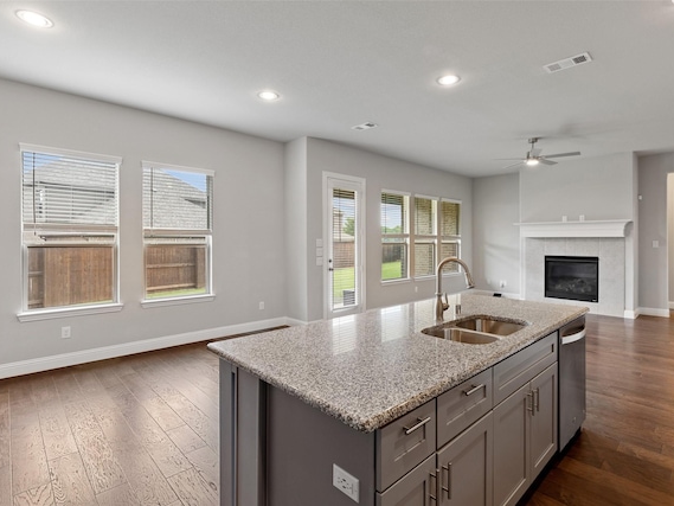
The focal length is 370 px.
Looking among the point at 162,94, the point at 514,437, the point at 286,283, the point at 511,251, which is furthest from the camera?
the point at 511,251

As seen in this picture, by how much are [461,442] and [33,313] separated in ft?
13.8

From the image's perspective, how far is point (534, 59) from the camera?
304 centimetres

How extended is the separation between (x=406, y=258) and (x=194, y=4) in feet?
18.0

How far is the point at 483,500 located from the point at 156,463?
1.85m

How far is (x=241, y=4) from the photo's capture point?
2.42m

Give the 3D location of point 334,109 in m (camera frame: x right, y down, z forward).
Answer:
(-0.02, -1.66, 4.25)

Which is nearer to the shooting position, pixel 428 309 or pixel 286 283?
pixel 428 309

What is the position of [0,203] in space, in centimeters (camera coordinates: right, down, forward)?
(-318, -47, 359)

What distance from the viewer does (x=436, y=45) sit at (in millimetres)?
2847

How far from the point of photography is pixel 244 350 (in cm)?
162

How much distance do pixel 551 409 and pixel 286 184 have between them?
15.0 feet

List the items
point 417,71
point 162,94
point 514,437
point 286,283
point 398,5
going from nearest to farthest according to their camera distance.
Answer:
point 514,437
point 398,5
point 417,71
point 162,94
point 286,283

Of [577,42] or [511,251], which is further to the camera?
[511,251]

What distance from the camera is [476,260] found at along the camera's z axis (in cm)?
868

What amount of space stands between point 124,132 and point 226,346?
369 centimetres

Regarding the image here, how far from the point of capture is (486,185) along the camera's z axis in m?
8.55

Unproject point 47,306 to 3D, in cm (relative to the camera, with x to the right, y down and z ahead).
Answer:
(-297, 55, 388)

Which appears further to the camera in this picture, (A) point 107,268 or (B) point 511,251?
(B) point 511,251

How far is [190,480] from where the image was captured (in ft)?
6.79

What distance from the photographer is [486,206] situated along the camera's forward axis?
854 cm

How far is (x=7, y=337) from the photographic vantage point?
3.64 metres

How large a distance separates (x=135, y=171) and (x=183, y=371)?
2368 millimetres
